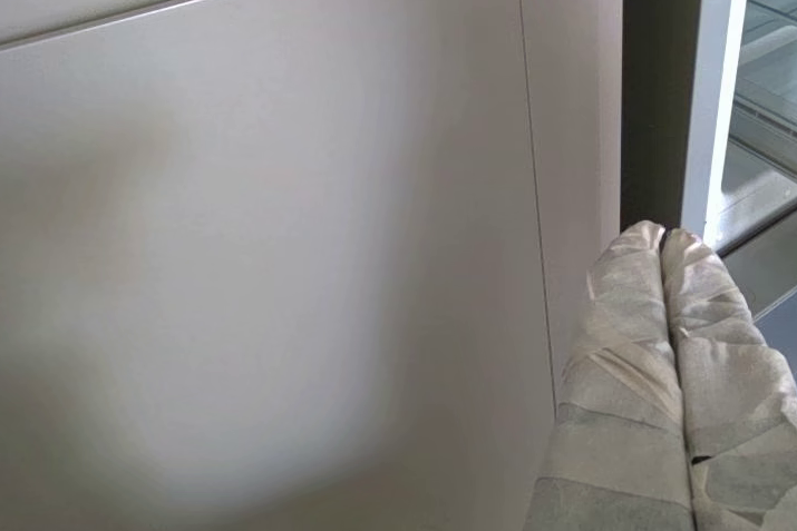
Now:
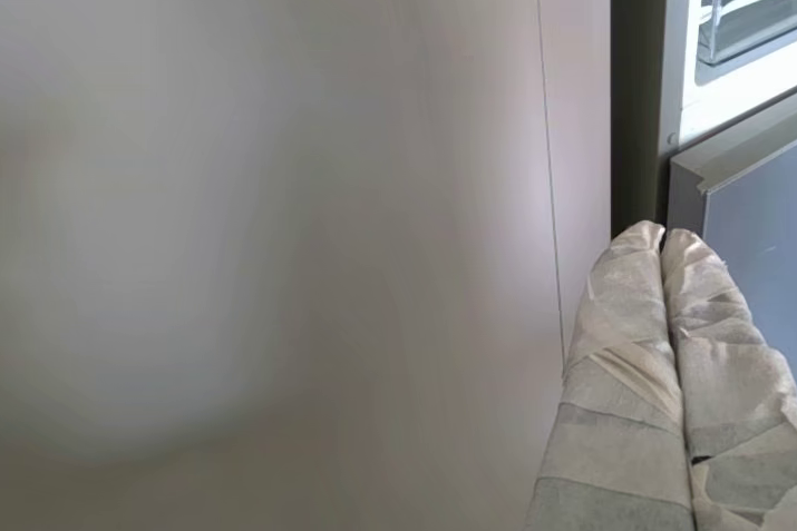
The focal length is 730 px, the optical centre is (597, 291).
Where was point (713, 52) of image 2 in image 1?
[747, 155]
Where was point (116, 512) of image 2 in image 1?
out of view
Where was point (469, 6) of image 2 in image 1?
[443, 149]
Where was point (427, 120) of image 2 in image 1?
[389, 291]
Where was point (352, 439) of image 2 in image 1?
out of view
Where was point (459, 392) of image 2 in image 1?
out of view
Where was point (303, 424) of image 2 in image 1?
out of view
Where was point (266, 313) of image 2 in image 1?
out of view
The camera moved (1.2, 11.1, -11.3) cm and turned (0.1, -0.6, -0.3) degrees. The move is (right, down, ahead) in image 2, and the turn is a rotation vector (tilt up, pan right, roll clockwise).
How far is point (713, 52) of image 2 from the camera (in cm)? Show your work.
Match in image 1: (747, 155)
Lens distortion: small
Corrected for the turn = (747, 155) rotated by (-0.1, 0.6, 0.3) degrees = (756, 157)
Shift in y = 157 − 52 = 105 px
Pixels from centre = 157 − 291 = -134 px
Depth = (focal length × move down − pixels from centre × move ahead) ÷ shift = (730 × 11.1 − (-134) × (-11.3)) ÷ 105 = (8103 − 1514.2) ÷ 105 = 6588.8 ÷ 105 = 62.8 cm
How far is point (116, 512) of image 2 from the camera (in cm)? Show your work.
Match in image 1: out of view, so can't triangulate
Estimated depth ≈ 47.0 cm
